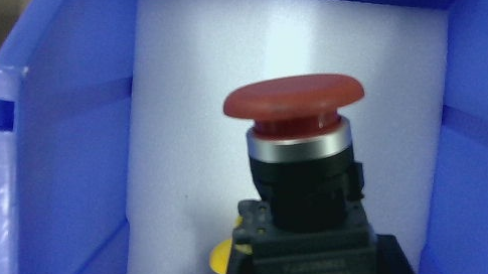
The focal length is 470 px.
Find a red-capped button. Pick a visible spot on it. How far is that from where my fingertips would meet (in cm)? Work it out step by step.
Where the fingertips would meet: at (314, 263), depth ≈ 16.0 cm
Red-capped button: at (290, 107), depth ≈ 13.1 cm
Ahead = object depth - fingertip depth = 13.1 - 16.0 = -2.9 cm
Right of the fingertips ≈ -0.9 cm
Down from the fingertips ≈ -5.4 cm
Total distance = sqrt(ahead^2 + right^2 + down^2) = sqrt((-2.9)^2 + (-0.9)^2 + (-5.4)^2) = 6.2 cm
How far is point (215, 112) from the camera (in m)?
0.265
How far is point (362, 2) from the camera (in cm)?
26.0
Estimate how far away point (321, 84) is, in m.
0.141
